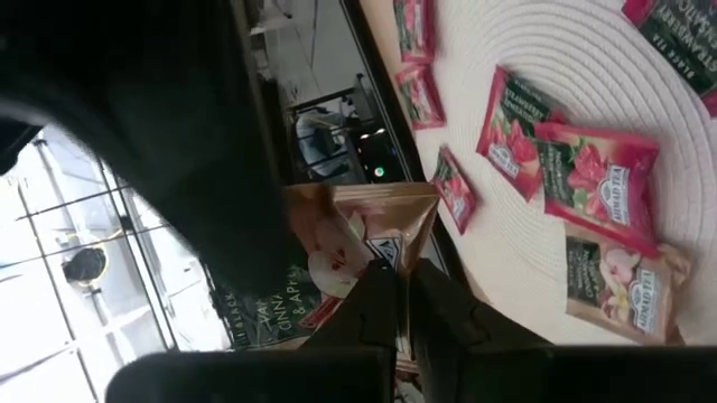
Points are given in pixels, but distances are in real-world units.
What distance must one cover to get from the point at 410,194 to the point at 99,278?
3839mm

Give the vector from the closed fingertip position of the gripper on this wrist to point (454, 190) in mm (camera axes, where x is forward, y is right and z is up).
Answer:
(261, 85, 34)

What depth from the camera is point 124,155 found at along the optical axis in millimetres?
77

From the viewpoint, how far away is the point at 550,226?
25.3 centimetres

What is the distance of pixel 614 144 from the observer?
0.179 metres

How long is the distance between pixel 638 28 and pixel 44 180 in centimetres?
388.1

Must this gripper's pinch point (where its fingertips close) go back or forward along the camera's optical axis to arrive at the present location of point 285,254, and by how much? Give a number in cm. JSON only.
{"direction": "back", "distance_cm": 2.1}

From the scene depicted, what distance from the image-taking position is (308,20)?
407.3cm

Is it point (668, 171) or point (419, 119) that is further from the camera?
point (419, 119)

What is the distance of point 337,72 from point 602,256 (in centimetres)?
380.0

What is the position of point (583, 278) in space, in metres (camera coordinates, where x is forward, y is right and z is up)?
(0.238, 0.147, -0.048)

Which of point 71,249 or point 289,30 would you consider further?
point 289,30

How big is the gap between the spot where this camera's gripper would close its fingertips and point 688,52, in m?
0.142

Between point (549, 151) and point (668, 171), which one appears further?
point (549, 151)

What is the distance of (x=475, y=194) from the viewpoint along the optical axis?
1.113ft

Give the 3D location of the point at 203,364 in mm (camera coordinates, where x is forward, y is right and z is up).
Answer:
(35, -15, -15)

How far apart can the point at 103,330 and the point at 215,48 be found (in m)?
3.884

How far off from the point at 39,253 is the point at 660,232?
3826 mm

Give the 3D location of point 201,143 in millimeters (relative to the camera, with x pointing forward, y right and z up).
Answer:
(79, -35, 14)

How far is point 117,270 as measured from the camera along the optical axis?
3.201m

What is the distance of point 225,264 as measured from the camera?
8.5 cm

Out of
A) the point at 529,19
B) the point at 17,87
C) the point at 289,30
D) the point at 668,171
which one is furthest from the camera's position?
the point at 289,30

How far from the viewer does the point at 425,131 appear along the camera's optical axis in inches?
15.57

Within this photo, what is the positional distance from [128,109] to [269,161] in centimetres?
3.1

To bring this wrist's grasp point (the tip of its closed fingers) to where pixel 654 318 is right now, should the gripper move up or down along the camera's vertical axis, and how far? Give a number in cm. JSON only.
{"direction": "down", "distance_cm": 4.3}

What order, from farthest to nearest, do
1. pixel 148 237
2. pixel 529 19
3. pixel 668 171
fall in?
pixel 148 237, pixel 529 19, pixel 668 171

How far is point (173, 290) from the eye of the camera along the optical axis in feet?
11.273
